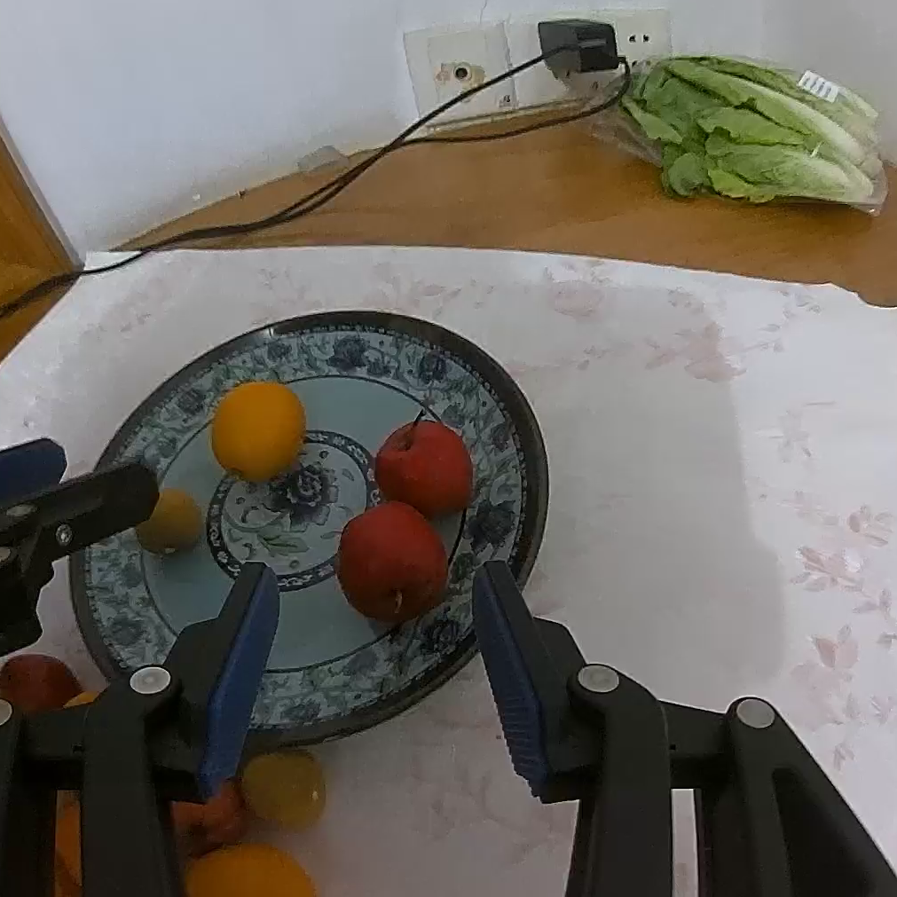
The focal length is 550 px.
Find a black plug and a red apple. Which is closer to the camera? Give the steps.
Black plug: pixel (571, 45), depth: about 31.5 cm
Red apple: pixel (389, 550), depth: about 14.2 cm
Depths: 14.2 < 31.5
Closer: red apple
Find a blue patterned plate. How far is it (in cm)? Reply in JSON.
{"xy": [365, 373], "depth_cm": 22.5}
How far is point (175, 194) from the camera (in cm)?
41.4
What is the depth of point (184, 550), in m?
0.19
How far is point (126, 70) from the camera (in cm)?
32.4
